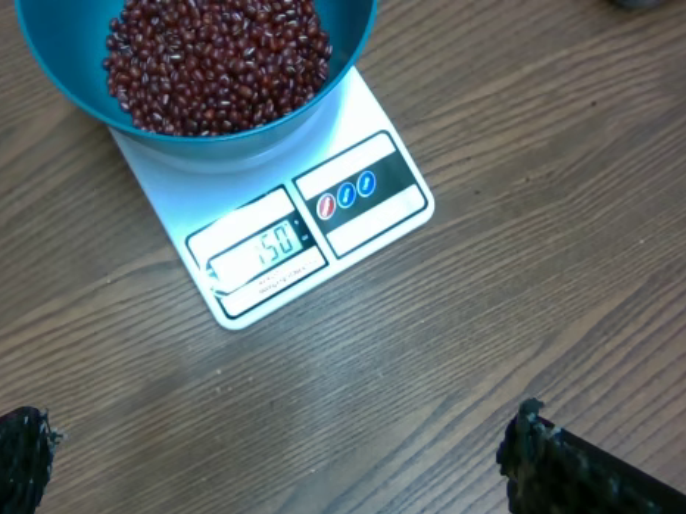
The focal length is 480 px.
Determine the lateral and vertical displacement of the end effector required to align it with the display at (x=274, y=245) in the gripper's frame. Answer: Left 0.2 inches; down 1.7 inches
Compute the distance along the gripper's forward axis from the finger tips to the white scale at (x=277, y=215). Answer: Approx. 7.9 inches
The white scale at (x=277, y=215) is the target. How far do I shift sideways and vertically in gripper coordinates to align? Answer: Left 0.2 inches; down 1.1 inches
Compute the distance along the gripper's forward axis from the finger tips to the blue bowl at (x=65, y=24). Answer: Approx. 8.1 inches
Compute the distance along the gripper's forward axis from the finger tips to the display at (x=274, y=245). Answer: Approx. 7.6 inches
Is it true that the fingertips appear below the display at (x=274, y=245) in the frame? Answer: Yes
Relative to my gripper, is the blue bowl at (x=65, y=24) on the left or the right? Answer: Left
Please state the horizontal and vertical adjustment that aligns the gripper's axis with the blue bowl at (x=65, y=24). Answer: Left 4.5 inches; up 3.0 inches
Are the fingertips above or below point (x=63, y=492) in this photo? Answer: Above
